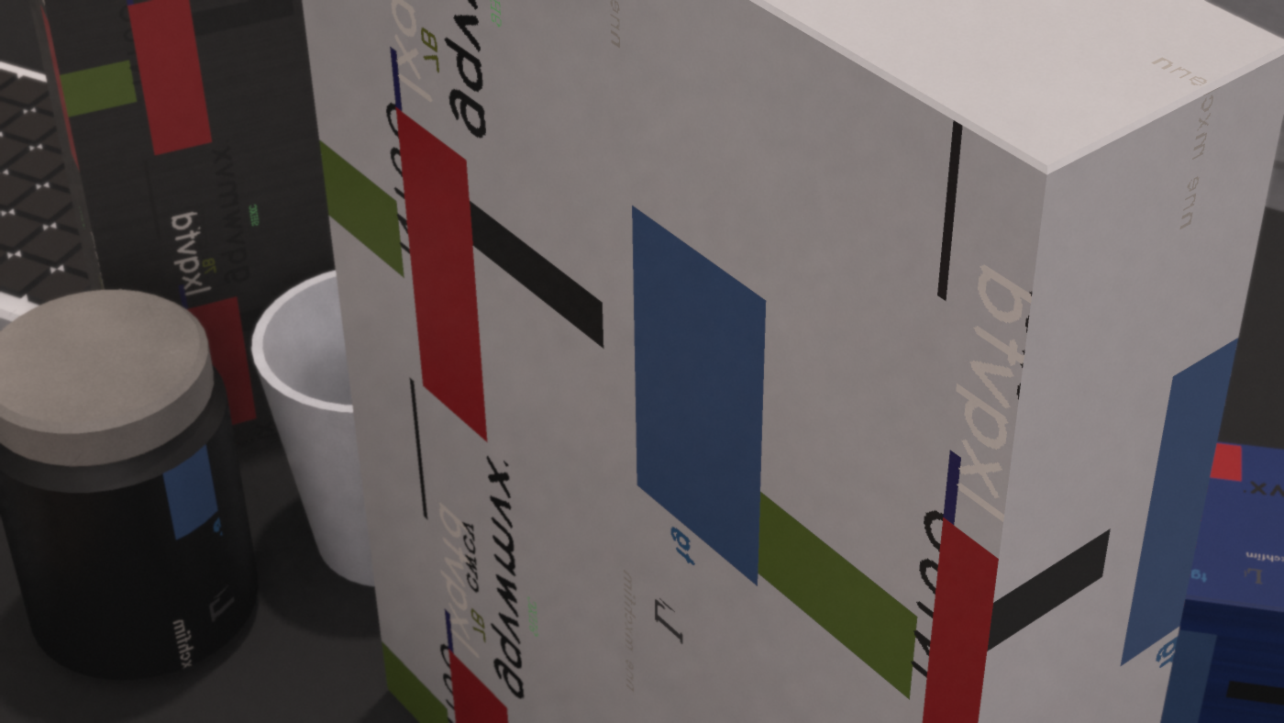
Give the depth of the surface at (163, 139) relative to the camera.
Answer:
Roughly 62.0 cm.
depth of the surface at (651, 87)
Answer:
Roughly 37.6 cm.
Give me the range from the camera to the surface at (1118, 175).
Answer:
Roughly 31.5 cm.
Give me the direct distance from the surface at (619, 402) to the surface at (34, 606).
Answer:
Roughly 24.6 cm.
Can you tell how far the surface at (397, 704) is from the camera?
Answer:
Roughly 60.9 cm.
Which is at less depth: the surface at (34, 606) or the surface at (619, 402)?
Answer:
The surface at (619, 402).
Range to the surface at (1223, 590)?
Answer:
Roughly 53.6 cm.
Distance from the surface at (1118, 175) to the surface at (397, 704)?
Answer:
Roughly 34.7 cm.
